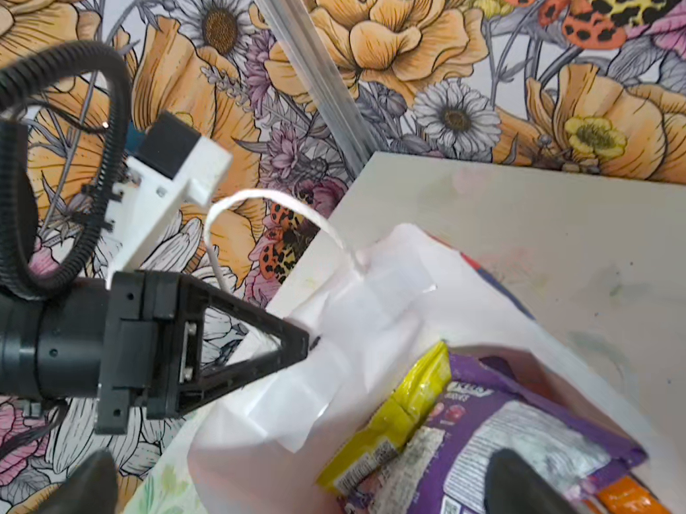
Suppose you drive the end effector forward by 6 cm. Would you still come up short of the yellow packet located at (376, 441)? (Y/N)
Y
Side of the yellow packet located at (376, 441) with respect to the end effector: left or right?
Right
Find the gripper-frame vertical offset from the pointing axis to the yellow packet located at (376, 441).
Down by 18.0 cm
